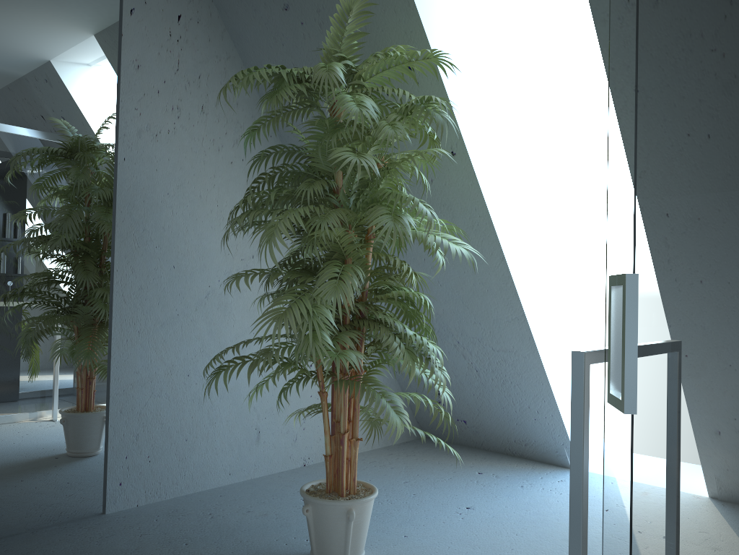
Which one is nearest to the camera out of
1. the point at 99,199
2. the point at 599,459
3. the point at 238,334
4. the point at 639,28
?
the point at 639,28

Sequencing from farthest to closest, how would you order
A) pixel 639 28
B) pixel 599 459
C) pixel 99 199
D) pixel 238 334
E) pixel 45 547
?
pixel 599 459
pixel 238 334
pixel 99 199
pixel 45 547
pixel 639 28

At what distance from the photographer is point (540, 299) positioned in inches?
130

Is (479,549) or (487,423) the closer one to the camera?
(479,549)

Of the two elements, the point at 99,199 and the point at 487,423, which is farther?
the point at 487,423

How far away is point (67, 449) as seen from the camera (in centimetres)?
265

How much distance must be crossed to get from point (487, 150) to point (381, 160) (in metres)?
0.86

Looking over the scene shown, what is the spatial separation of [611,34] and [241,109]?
2.77 meters

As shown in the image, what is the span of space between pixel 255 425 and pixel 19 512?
115 cm

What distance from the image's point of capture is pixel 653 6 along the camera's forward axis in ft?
2.39

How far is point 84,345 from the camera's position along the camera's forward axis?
271 cm

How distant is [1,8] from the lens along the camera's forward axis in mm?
2471

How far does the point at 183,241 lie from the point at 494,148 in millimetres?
1525

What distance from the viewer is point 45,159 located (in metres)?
2.59

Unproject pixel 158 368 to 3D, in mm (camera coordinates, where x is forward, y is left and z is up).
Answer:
(2937, 969, -419)

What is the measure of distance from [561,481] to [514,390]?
53 centimetres

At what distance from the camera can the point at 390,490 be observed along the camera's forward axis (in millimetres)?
3186

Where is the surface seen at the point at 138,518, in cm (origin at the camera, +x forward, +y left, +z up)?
(271, 98, -102)

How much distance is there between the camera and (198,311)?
3090 millimetres

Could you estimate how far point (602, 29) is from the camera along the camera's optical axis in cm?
219

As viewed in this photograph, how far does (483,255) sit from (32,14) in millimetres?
2192

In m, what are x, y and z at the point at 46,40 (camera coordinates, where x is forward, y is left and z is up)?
(2.59, 1.31, 0.96)

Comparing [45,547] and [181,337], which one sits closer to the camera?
[45,547]
